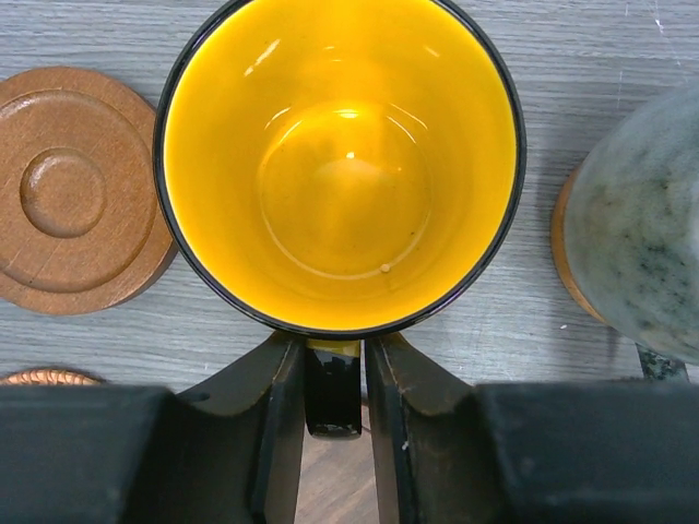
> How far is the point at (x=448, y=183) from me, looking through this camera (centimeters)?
12.4 cm
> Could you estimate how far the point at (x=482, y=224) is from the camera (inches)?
4.2 in
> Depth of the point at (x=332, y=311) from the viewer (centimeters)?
11.5 cm
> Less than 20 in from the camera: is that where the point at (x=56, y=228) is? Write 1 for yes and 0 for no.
1
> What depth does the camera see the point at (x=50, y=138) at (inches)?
7.4 in
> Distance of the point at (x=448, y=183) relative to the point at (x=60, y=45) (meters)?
0.191 m
